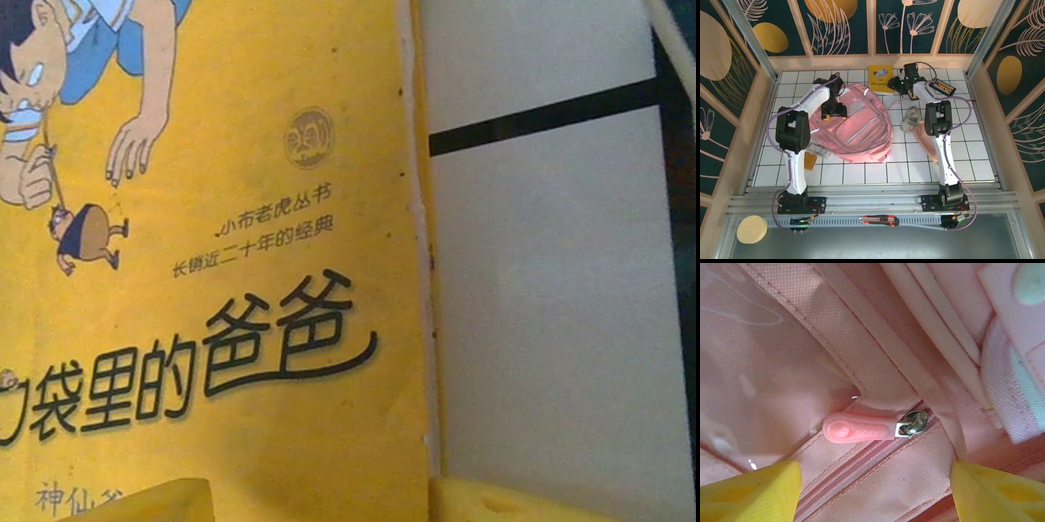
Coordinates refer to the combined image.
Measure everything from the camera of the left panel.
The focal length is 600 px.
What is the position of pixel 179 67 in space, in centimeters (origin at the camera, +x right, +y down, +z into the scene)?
(-3.3, -3.8, 11.6)

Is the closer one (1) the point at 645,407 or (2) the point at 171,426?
(1) the point at 645,407

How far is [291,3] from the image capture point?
0.10 metres

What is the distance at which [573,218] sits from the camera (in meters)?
0.09

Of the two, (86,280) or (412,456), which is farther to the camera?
(86,280)

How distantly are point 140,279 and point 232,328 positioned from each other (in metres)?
0.02

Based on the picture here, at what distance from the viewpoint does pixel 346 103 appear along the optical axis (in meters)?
0.10

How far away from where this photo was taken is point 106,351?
0.11 meters

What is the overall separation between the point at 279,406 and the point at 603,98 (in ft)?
0.22

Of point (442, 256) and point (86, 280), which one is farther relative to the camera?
point (86, 280)

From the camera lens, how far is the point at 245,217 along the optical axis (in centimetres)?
10.4

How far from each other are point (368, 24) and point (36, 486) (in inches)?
4.33

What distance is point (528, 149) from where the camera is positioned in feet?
0.30

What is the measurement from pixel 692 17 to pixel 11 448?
140mm

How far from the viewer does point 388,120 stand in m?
0.10

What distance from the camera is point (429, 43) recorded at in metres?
0.10

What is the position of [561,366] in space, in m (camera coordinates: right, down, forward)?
(0.031, 0.015, 0.087)

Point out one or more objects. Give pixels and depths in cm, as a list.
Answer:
- cover (203, 221): 10.8 cm
